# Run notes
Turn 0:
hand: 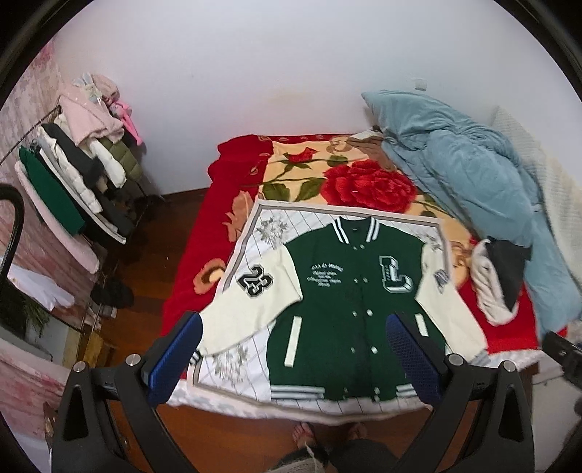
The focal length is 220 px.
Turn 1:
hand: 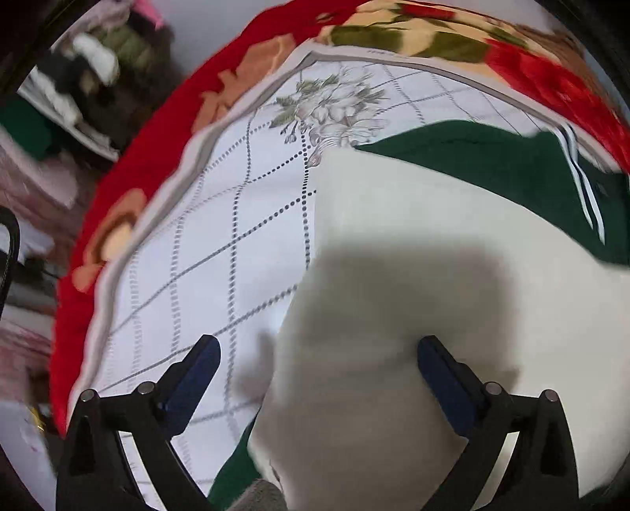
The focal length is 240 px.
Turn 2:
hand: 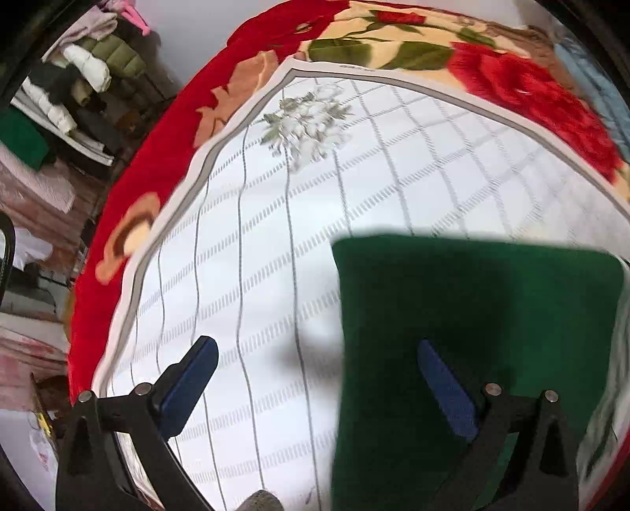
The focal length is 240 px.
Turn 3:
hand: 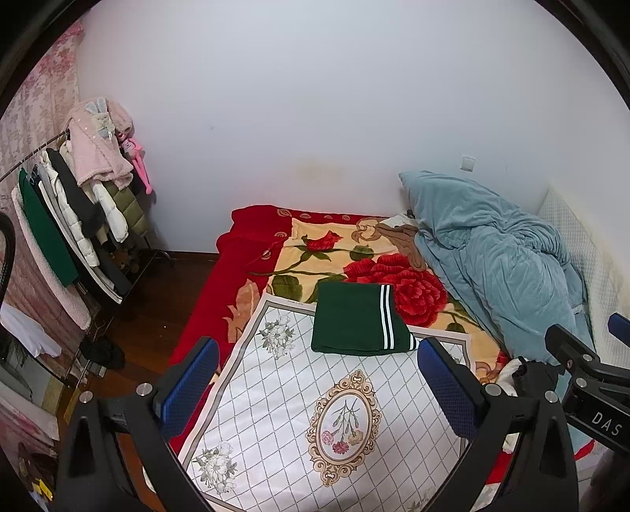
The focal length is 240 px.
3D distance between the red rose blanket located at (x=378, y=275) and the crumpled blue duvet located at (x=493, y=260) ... 22 inches
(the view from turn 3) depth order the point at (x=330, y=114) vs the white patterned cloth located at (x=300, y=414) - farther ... the point at (x=330, y=114)
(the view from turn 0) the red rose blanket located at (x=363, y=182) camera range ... 43 inches
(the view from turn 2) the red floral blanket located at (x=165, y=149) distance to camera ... 13 inches
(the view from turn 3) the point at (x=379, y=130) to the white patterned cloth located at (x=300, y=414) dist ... 52 inches
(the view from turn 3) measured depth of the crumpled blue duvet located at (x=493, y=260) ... 33 inches
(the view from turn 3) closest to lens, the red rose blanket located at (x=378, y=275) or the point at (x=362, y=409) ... the point at (x=362, y=409)
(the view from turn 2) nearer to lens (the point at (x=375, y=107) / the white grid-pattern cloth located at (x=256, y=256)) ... the white grid-pattern cloth located at (x=256, y=256)
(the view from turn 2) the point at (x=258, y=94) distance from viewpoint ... 13 inches
